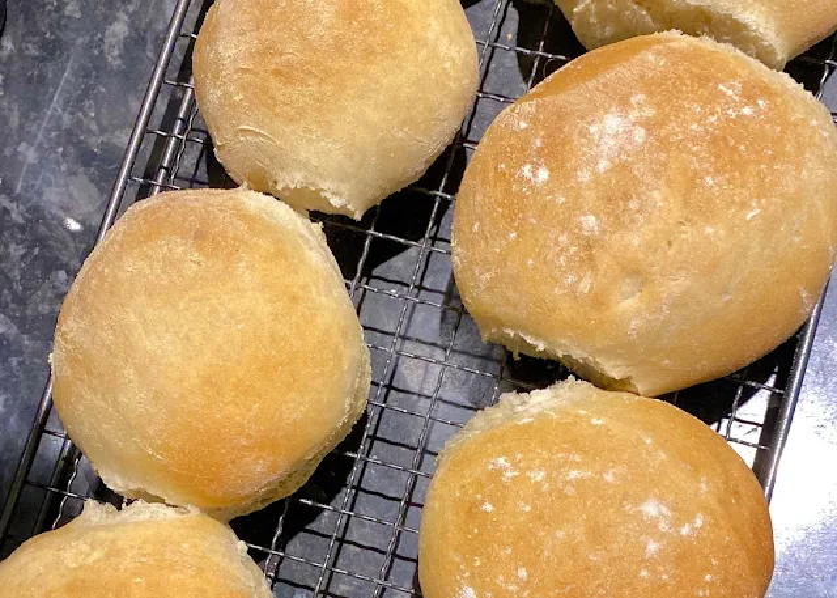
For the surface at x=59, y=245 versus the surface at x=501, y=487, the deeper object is the surface at x=59, y=245.
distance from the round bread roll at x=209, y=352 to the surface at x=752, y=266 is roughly 17.3 centimeters
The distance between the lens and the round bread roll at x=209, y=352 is 42.5 centimeters.
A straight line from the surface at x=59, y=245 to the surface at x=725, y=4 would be 26.8 centimeters long.
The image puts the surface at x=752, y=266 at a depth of 41.4 centimeters.
